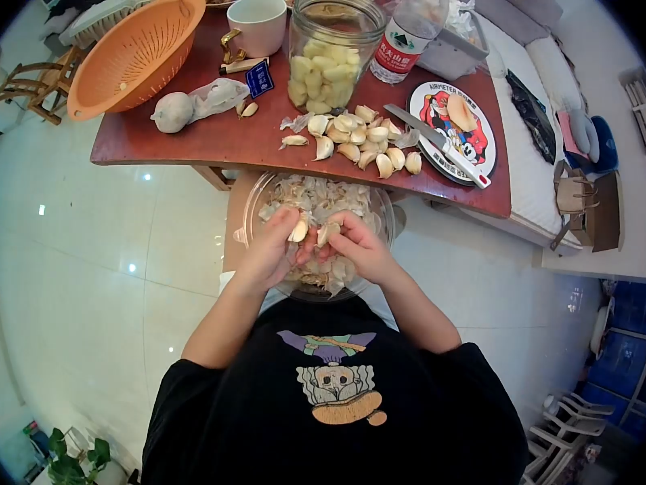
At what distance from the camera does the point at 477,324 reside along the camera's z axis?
1196 millimetres

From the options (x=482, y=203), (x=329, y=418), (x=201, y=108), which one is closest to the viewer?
(x=329, y=418)

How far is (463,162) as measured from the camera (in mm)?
328

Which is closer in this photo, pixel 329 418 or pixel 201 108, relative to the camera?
pixel 329 418

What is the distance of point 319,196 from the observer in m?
0.419

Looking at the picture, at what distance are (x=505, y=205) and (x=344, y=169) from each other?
31.1 cm

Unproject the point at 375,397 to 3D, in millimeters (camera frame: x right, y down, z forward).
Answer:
(51, 146, 199)

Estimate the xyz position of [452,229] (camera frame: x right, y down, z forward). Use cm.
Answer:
(60.5, -6.6, 104.3)

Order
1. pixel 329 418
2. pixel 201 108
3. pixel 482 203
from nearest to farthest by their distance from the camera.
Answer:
pixel 329 418, pixel 201 108, pixel 482 203

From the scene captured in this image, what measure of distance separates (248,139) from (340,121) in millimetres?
125

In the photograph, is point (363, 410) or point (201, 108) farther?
point (201, 108)

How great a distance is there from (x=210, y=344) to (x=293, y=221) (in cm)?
20.3

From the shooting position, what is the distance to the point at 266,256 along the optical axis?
0.304 m

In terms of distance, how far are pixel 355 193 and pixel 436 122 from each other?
18.9cm

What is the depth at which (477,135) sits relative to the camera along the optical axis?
1.159 ft

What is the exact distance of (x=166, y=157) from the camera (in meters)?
0.288

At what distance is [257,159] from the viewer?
310 millimetres

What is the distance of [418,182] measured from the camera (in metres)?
0.344

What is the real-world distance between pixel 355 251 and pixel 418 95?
0.897ft

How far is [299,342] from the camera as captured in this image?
10.76 inches

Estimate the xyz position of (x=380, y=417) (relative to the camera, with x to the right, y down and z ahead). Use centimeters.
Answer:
(5.3, 15.5, 17.7)

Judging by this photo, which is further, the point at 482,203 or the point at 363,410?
the point at 482,203

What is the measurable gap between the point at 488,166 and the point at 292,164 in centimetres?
33.0
